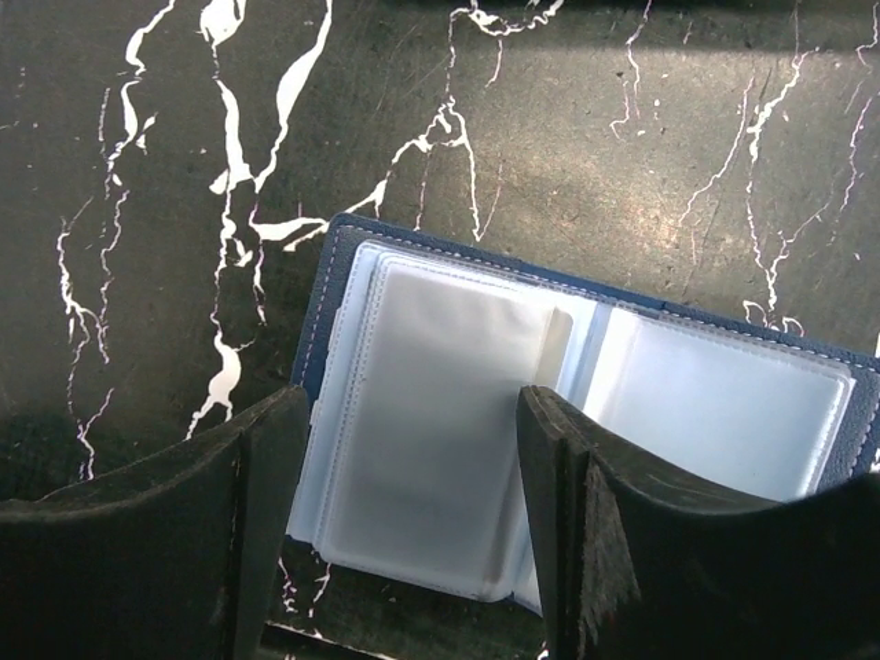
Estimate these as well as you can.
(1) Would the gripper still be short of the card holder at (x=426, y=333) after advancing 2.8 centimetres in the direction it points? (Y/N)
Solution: N
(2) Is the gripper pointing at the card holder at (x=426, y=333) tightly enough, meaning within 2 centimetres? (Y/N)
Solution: Y
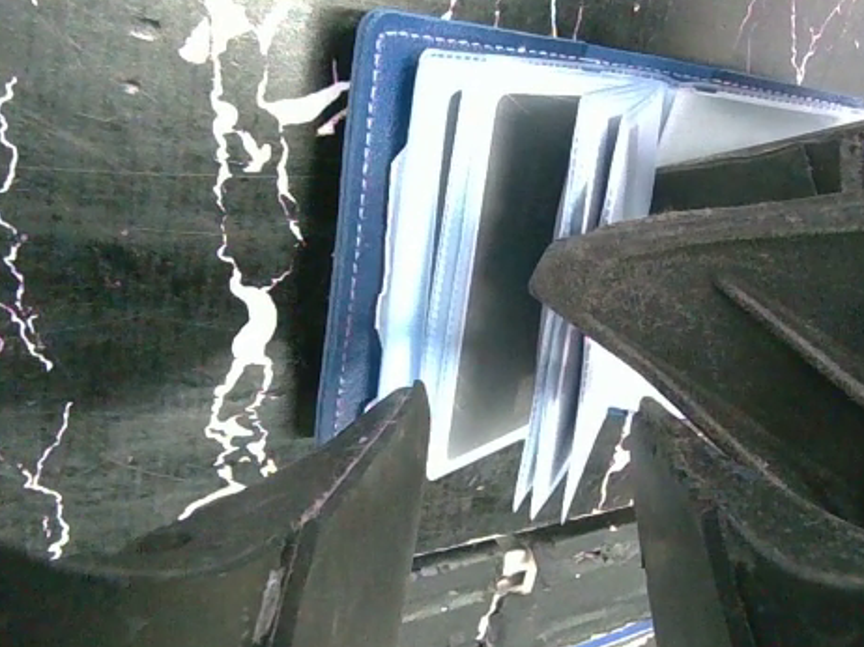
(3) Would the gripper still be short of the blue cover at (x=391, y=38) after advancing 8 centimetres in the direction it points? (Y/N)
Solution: N
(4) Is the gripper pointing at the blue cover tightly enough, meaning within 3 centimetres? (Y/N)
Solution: N
